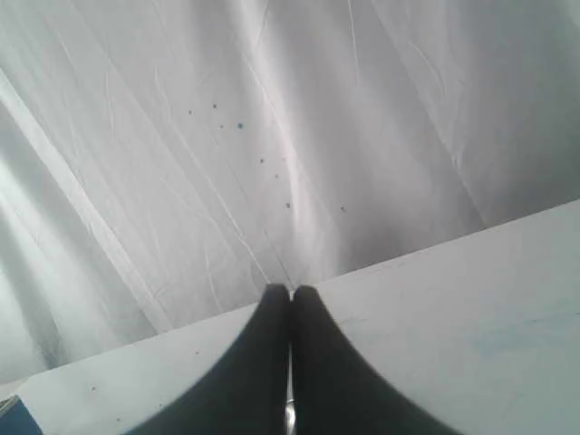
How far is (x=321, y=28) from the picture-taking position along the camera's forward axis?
2.200 ft

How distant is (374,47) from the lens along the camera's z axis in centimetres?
66.0

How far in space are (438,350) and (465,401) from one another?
86 millimetres

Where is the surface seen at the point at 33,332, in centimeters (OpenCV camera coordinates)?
(-54.3, 28.8, 96.1)

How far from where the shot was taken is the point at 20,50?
79.9cm

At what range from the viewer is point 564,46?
587mm

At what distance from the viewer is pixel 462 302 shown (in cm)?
54.3

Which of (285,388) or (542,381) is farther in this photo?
(542,381)

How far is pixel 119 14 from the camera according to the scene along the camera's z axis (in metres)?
0.74

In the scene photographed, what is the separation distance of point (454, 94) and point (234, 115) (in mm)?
343

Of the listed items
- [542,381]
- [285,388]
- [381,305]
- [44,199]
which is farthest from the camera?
[44,199]

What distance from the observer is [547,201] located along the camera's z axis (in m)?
0.66

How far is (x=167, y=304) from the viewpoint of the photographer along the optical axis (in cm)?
87.8

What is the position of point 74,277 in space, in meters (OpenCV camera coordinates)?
(-0.430, 0.162, 0.905)

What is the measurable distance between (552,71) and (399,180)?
25.1 cm

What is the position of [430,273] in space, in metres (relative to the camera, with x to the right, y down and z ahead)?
(0.206, 0.110, 0.650)

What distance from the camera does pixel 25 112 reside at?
82.9 centimetres

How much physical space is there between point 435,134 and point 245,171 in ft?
1.04

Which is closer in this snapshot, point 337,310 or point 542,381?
point 542,381

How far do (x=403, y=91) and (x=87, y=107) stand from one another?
54.3 cm

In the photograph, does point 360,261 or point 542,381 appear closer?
point 542,381

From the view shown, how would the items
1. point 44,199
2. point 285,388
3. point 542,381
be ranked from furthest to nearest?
1. point 44,199
2. point 542,381
3. point 285,388

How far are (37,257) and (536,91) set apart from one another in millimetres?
931
